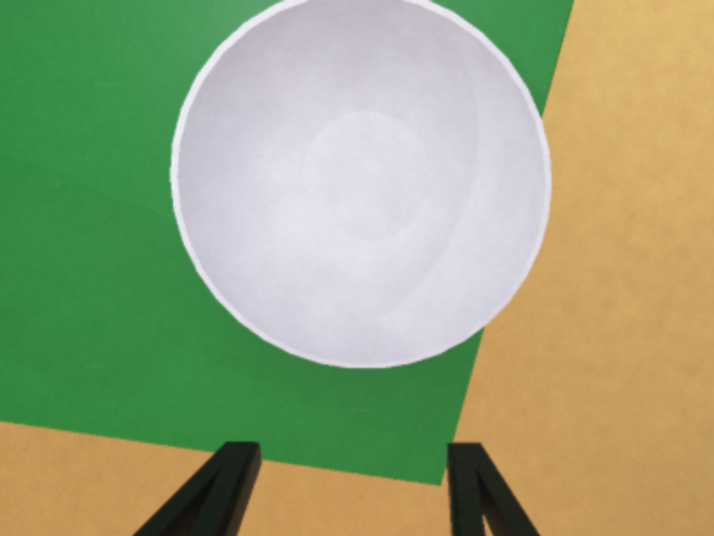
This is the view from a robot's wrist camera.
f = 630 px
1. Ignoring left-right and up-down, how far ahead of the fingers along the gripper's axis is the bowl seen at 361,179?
280 millimeters
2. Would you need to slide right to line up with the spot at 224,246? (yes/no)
no
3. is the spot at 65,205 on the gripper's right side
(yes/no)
no
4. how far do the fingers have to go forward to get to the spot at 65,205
273 millimeters
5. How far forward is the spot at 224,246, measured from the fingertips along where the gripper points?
232 millimeters
